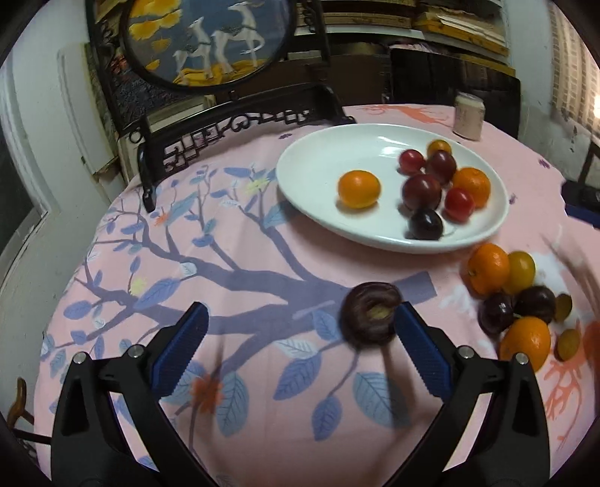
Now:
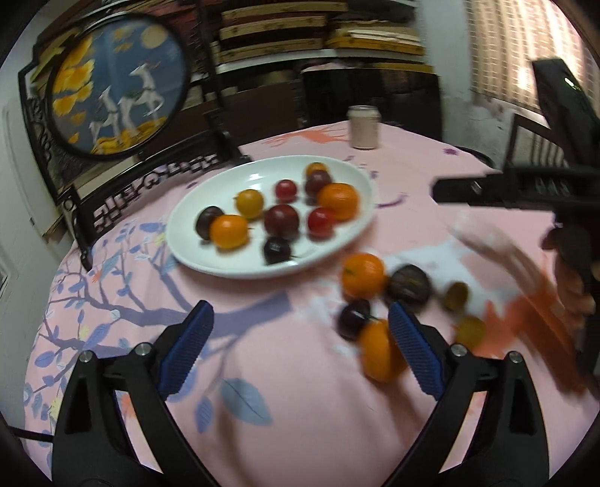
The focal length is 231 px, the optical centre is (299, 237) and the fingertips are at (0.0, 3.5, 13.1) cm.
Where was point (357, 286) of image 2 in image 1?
[499, 281]
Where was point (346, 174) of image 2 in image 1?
[467, 160]
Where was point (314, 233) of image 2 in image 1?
[457, 214]
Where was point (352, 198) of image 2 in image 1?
[486, 186]
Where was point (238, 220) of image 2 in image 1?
[370, 180]
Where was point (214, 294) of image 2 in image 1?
[341, 262]
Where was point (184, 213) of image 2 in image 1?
[295, 161]
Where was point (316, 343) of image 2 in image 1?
[462, 335]
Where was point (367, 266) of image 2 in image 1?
[521, 261]
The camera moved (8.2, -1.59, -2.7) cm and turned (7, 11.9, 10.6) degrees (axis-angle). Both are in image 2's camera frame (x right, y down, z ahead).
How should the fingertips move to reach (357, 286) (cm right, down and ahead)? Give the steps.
Same point in image 1: (499, 281)
Lens distortion: too large to triangulate
Depth: about 16.7 cm
Right of the camera: about 4.3 cm
Down from the camera: about 3.7 cm
Offset = (right, down, depth) - fingertips = (4.3, 3.7, 16.7) - (0.0, 3.5, 13.1) = (4.3, 0.2, 3.6) cm
Between the fingers? no
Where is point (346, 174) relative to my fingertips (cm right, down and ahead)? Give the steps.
Same point in image 1: (467, 160)
Lens distortion: too large to triangulate
Depth: about 30.9 cm
Right of the camera: about 6.5 cm
Down from the camera: about -8.8 cm
Offset = (right, down, depth) - fingertips = (6.5, -8.8, 30.9) - (0.0, 3.5, 13.1) = (6.5, -12.3, 17.8) cm
Between the fingers? no
